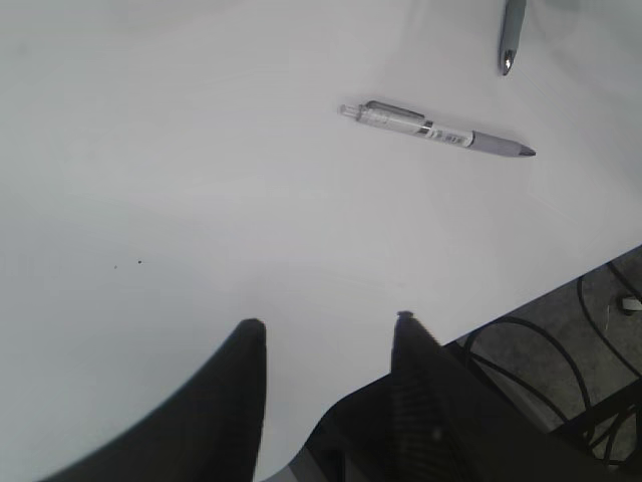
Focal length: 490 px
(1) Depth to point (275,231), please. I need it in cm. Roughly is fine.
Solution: 31cm or so.
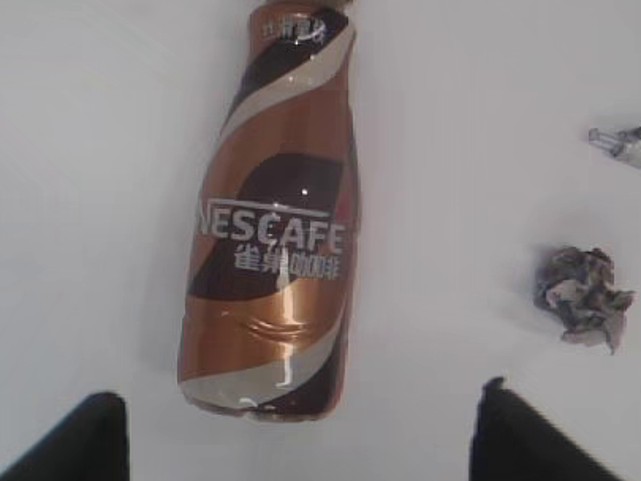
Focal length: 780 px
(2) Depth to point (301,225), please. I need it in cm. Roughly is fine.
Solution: 25cm or so.
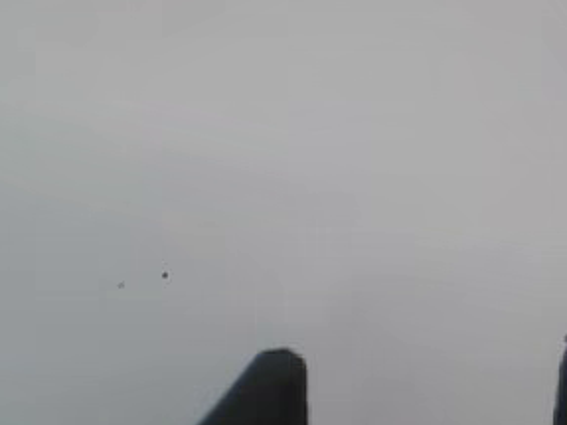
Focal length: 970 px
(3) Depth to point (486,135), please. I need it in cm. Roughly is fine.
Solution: 31cm or so.
